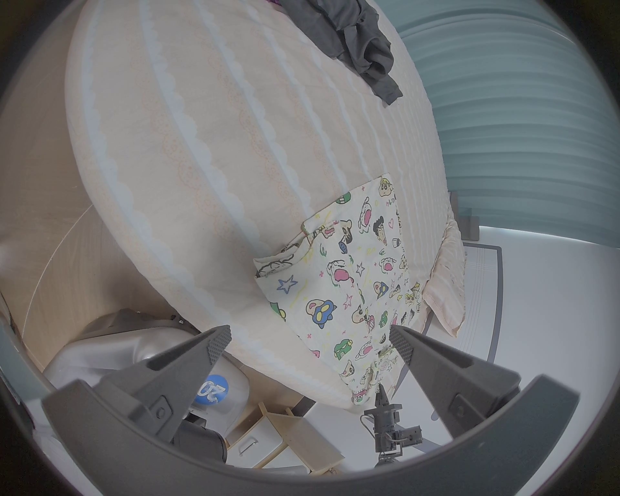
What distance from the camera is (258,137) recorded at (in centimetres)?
15.1

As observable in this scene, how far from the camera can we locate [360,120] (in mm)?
252

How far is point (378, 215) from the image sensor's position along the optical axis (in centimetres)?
30.9

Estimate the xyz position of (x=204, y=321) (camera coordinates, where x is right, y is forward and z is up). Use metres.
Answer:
(-0.109, 0.149, -0.076)

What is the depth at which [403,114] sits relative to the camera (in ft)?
1.280

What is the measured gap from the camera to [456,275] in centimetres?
77.5

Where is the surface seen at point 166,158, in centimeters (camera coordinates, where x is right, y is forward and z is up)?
(-11.9, 10.3, 7.5)

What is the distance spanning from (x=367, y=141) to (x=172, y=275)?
349 millimetres

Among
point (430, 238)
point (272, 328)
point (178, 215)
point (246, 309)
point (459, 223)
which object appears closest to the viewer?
point (178, 215)

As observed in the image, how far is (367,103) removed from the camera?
0.262 metres

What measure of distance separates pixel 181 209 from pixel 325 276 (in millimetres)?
170

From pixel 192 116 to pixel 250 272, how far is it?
0.527 ft

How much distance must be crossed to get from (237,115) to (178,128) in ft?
0.196

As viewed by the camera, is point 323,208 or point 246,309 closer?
point 246,309

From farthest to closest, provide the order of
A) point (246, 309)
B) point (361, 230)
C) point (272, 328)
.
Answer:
point (361, 230) > point (272, 328) > point (246, 309)

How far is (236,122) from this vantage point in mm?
134

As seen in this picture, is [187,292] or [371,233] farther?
[371,233]

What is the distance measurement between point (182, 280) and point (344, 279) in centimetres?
20.4

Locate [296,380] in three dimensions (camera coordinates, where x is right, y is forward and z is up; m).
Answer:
(-0.021, 0.231, -0.218)

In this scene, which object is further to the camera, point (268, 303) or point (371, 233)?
point (371, 233)

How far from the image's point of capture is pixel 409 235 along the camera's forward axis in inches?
17.08

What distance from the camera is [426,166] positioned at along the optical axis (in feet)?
1.787

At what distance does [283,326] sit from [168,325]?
0.317 m
